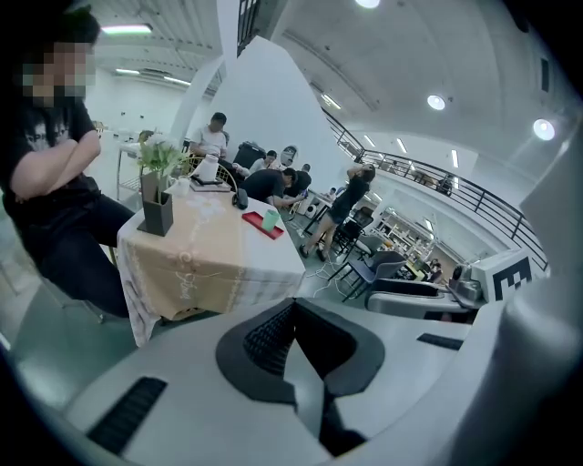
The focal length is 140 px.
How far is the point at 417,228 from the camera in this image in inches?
136.04

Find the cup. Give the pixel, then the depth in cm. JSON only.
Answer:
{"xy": [270, 218], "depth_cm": 58.7}

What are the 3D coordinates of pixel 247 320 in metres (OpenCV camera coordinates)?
(-0.026, 0.052, 0.070)

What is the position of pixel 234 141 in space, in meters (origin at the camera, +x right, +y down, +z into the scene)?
(-1.280, -2.001, 2.596)

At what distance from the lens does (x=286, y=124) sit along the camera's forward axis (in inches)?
114.14

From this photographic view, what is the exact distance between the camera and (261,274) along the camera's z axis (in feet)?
1.368

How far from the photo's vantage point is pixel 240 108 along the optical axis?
2294mm

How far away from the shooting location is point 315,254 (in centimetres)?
219.0

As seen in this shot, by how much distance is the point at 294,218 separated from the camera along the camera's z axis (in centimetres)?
324.3

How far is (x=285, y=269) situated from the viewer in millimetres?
462

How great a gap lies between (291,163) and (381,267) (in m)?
3.368

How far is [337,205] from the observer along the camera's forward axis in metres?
1.775

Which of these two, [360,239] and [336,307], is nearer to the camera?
[336,307]

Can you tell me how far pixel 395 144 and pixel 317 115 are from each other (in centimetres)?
290.1

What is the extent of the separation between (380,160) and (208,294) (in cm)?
610.5

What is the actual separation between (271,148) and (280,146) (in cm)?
23.4

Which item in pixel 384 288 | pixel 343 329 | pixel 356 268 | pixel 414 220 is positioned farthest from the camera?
pixel 414 220

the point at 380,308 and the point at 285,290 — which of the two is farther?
the point at 285,290
